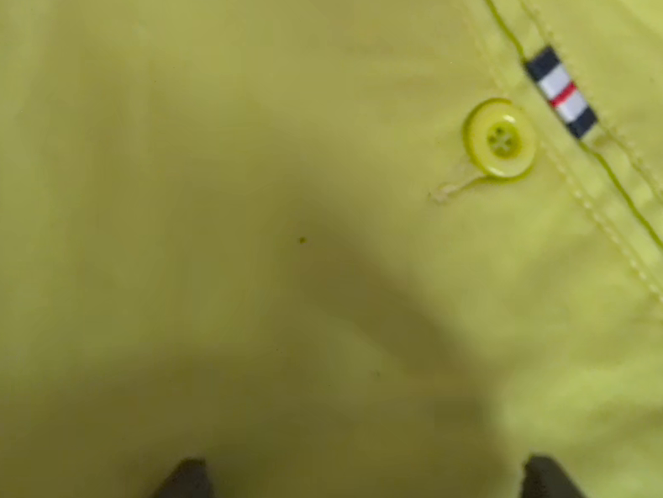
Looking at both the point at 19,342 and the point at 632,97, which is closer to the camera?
the point at 19,342

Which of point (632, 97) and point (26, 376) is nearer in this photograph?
point (26, 376)

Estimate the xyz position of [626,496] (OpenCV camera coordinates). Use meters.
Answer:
(0.056, 0.043, 0.111)

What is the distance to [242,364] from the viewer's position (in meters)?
0.105

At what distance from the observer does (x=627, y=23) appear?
4.89 inches

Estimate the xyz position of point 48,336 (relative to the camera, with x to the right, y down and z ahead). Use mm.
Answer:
(-46, 13, 98)

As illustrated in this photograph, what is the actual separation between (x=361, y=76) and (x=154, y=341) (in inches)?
2.37

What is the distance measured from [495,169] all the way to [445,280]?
2.4 cm

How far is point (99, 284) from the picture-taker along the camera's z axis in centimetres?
10.1

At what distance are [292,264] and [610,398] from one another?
0.067m

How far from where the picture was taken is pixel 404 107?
0.368ft

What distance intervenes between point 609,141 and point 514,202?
0.086 ft

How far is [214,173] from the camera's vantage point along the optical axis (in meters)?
0.106

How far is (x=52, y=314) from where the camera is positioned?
98 millimetres

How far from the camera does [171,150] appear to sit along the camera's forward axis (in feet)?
0.344

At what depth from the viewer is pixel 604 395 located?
113 millimetres

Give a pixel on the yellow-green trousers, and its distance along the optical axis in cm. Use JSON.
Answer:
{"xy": [159, 63], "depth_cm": 10.4}

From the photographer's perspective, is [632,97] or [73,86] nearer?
[73,86]
